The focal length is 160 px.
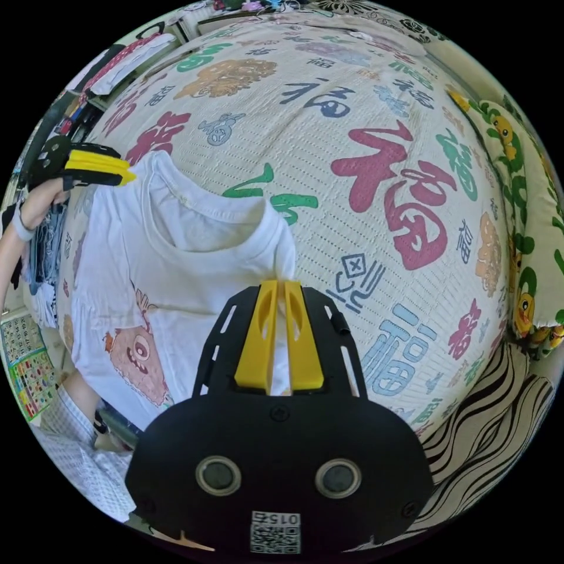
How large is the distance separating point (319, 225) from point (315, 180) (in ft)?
0.152

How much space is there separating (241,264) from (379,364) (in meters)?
0.202

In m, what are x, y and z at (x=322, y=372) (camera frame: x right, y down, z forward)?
(0.016, 0.035, 0.061)

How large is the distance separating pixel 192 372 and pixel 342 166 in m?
0.292

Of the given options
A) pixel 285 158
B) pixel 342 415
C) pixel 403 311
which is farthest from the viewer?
pixel 403 311

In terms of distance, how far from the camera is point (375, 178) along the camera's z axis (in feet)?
0.456

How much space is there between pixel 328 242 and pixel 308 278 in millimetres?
38

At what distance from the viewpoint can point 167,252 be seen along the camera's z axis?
0.152 m

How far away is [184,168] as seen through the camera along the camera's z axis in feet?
0.463

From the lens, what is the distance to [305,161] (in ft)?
0.450

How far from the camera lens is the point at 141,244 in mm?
152

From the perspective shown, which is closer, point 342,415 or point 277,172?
point 342,415

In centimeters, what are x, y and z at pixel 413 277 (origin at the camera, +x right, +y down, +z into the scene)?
(15.1, -1.1, 15.6)

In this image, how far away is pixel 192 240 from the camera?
0.152 meters

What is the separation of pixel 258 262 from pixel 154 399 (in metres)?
0.303

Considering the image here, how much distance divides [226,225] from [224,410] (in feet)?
0.490

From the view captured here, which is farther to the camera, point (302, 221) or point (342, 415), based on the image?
point (302, 221)

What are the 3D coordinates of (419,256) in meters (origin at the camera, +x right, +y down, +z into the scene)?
(0.159, -0.035, 0.153)

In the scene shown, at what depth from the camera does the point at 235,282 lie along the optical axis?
157mm

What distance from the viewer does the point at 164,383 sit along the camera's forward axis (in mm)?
184

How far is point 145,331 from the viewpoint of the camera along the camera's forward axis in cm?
17.1

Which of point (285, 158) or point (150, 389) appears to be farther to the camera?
point (150, 389)

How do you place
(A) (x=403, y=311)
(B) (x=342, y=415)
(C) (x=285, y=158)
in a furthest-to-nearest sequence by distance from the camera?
(A) (x=403, y=311) > (C) (x=285, y=158) > (B) (x=342, y=415)
